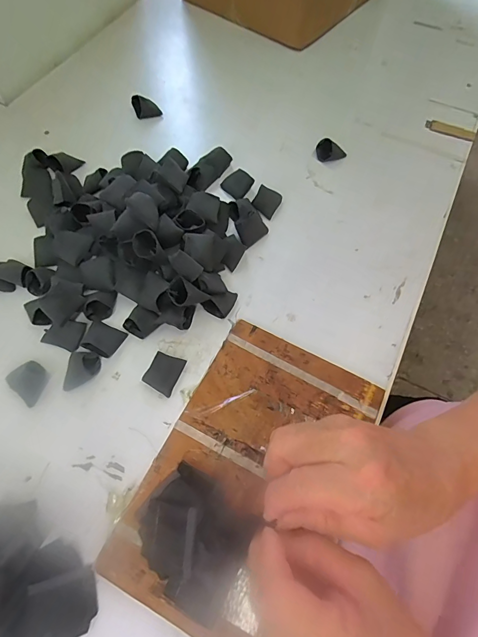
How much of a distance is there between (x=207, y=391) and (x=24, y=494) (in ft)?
0.646

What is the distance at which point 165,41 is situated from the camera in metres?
0.692

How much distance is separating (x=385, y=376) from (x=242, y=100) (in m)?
0.514

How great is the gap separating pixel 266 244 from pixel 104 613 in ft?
1.373

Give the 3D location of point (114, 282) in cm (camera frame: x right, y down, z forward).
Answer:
(-14.7, -4.3, 43.2)

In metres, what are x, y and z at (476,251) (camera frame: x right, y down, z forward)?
(0.902, -0.253, 1.387)

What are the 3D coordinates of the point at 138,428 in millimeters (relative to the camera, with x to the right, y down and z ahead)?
(-104, 114, 378)

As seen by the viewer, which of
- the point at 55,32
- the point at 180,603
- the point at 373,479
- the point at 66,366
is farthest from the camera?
the point at 55,32

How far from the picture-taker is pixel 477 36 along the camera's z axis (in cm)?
67.7

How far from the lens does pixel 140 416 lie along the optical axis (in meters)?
0.385

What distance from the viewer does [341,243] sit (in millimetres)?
488

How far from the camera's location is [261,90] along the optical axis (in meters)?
0.646

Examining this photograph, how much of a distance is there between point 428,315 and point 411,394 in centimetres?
30.3

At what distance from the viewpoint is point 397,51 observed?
716 millimetres

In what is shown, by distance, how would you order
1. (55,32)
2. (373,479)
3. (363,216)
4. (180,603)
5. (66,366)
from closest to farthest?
1. (373,479)
2. (180,603)
3. (66,366)
4. (363,216)
5. (55,32)

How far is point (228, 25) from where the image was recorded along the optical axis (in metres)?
0.702

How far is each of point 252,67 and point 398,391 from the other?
993 millimetres

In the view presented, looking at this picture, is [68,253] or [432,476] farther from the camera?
[68,253]

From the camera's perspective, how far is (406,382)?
119.1 centimetres

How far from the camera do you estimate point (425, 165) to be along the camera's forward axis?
21.85 inches

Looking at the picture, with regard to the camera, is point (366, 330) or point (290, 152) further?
point (290, 152)

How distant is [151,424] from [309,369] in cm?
17.8
